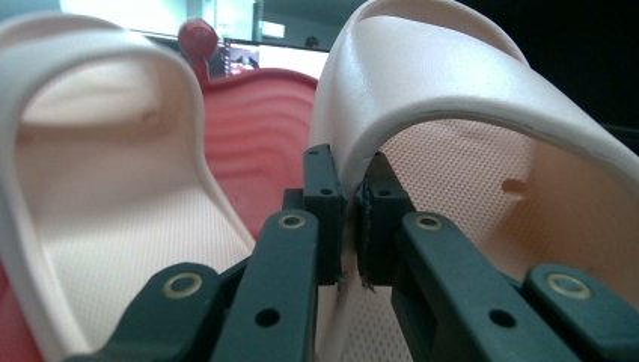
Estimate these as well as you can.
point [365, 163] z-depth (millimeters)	94
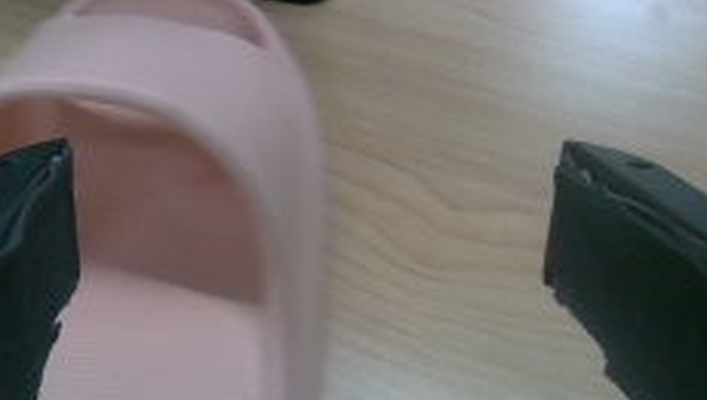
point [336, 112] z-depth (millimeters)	262
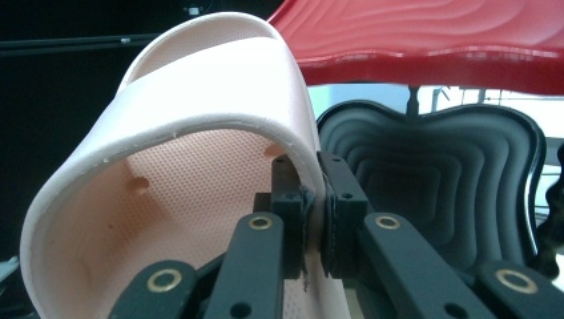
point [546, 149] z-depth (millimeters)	325
